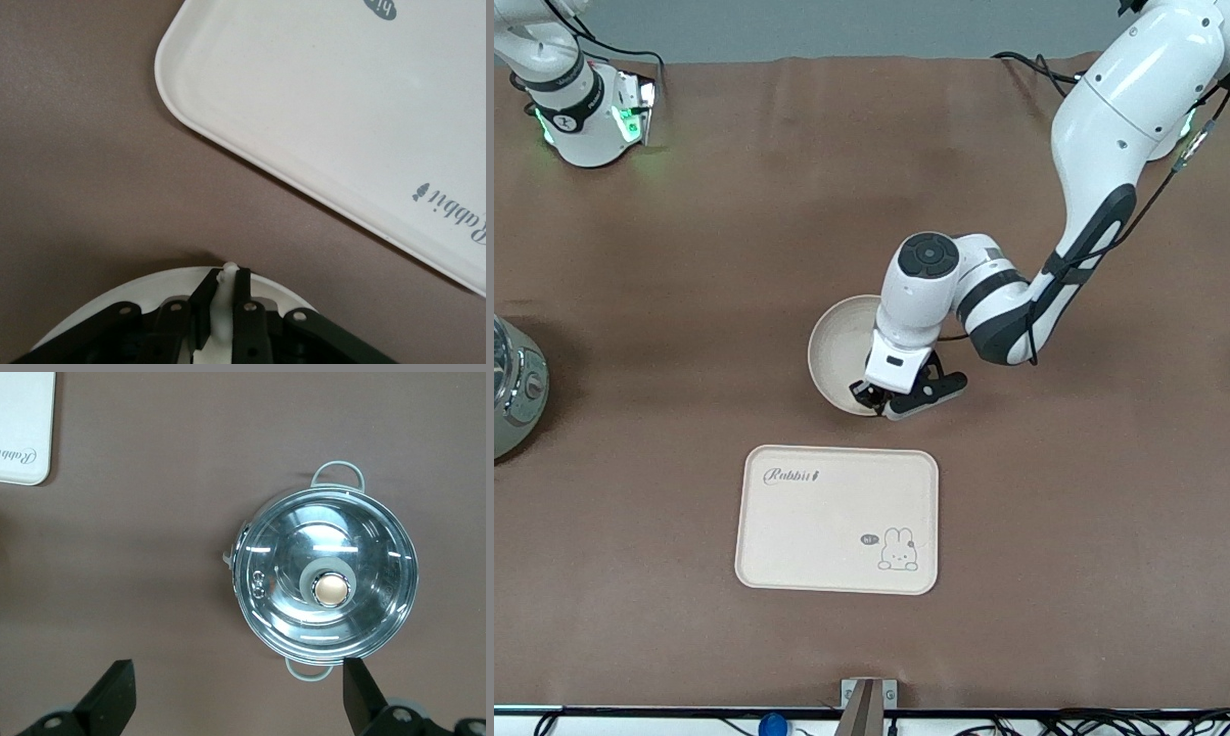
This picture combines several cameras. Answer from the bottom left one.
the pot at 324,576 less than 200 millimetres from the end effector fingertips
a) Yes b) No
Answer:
b)
